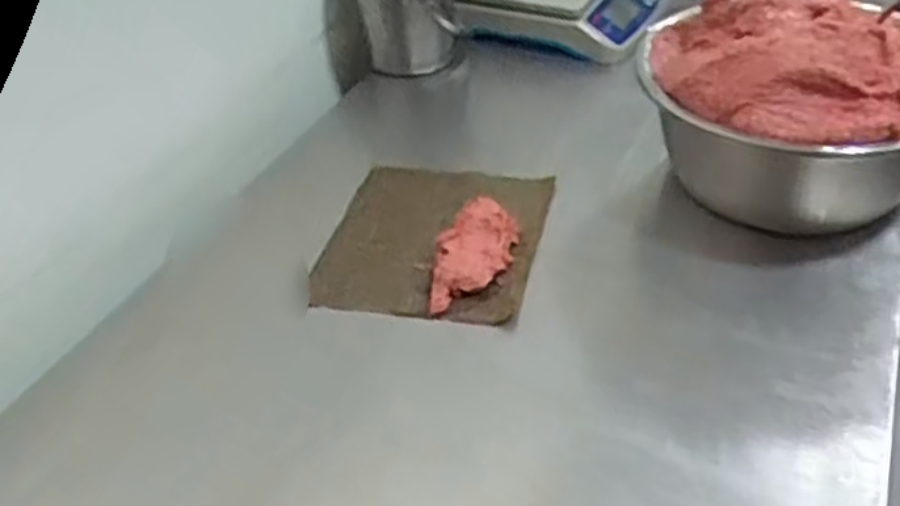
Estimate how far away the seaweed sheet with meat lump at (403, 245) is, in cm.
77.3
